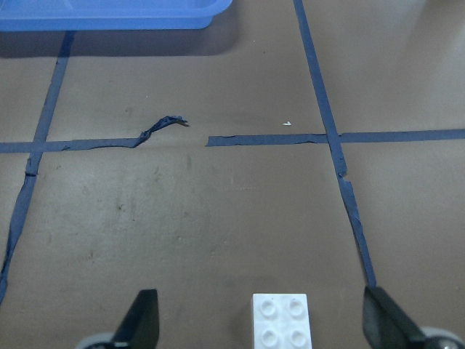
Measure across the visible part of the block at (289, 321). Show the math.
Actual size ≈ 3.1 cm
Edges: (253, 321), (309, 321)
Size in pixels = 309 − 253 = 56 px
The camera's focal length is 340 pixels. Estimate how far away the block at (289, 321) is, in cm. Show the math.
Depth = focal length × actual size ÷ size in pixels = 340 × 3.1 ÷ 56 = 18.8 cm
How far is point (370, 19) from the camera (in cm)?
36.2
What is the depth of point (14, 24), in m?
0.306
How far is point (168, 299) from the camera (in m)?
0.210
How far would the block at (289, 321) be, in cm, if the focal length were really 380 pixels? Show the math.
Depth = focal length × actual size ÷ size in pixels = 380 × 3.1 ÷ 56 = 21.0 cm
